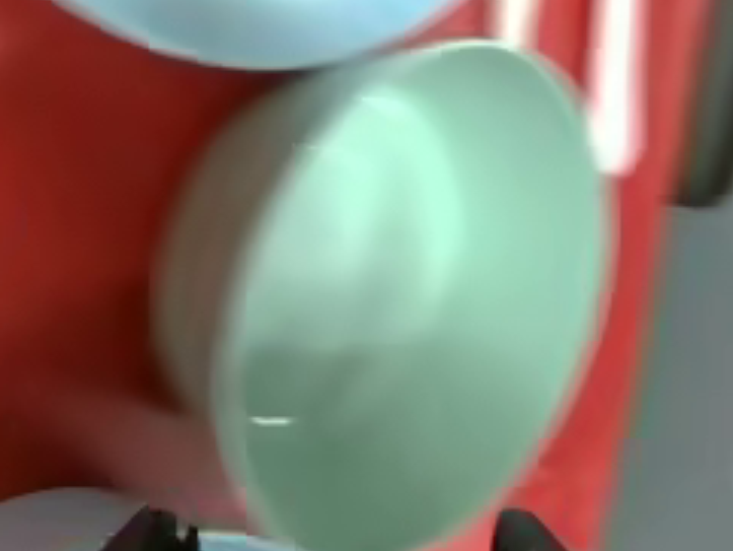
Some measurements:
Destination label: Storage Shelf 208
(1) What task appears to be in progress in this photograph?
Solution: Handling or picking up a bowl
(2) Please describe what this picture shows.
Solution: A slightly blurry close-up shows a pale green bowl on a red surface, with parts of other pale items around it and dark gripper tips at the bottom edge.
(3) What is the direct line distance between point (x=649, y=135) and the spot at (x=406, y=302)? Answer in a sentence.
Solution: It's about 11.5 centimetres.
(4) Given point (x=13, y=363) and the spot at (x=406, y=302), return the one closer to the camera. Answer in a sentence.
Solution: Point (x=13, y=363) is the nearer one.
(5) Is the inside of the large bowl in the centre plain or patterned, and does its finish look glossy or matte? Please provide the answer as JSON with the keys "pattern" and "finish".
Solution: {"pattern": "plain", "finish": "glossy"}
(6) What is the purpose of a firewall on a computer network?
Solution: A firewall monitors network traffic and blocks connections that are not permitted by its security rules.
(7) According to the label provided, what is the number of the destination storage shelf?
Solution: The destination is storage shelf number 208.
